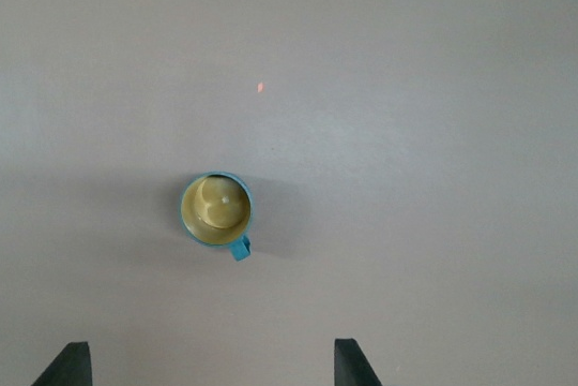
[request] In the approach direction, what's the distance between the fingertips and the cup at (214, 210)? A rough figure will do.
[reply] 36 cm
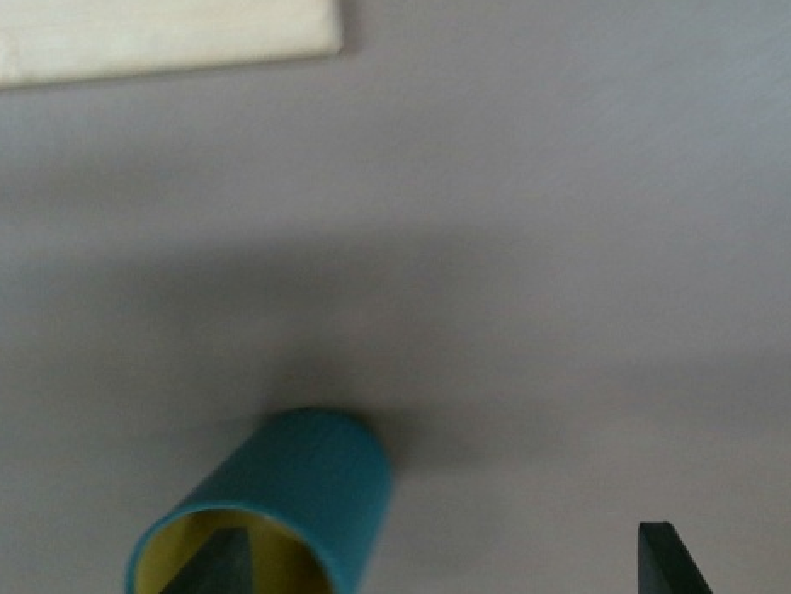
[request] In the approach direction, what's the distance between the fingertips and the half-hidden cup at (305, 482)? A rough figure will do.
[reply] 8 cm
